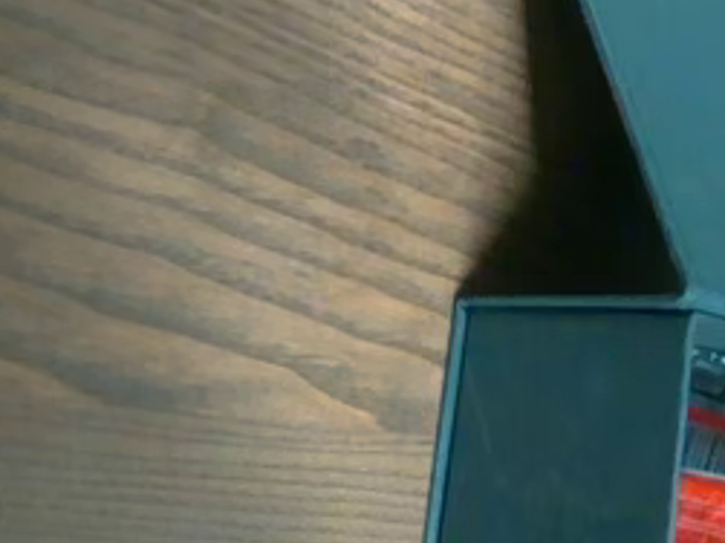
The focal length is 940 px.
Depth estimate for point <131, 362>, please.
22.7 cm.
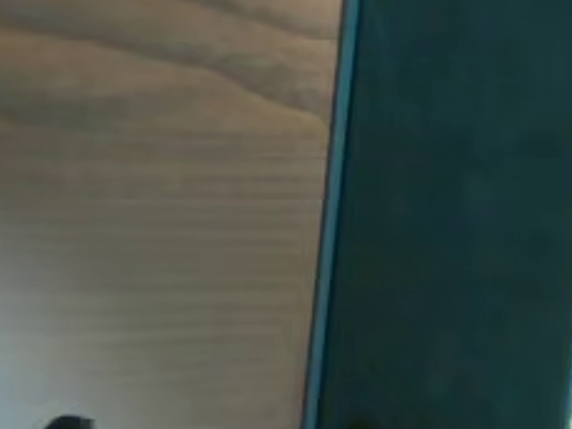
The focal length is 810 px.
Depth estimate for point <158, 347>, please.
19.9 cm.
